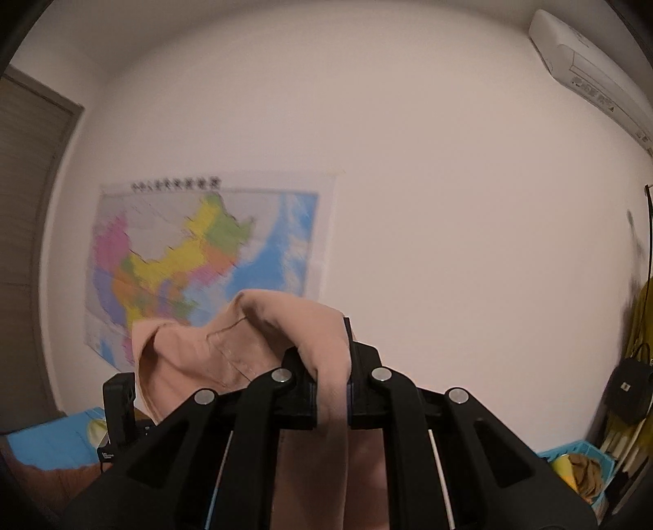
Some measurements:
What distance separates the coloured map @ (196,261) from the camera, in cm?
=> 53.6 centimeters
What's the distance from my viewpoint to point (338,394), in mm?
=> 67 millimeters
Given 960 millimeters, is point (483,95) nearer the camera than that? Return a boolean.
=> true
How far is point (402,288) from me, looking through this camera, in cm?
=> 46.3 centimeters
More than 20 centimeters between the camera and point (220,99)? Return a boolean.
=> true
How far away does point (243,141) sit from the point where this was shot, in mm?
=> 547 millimeters
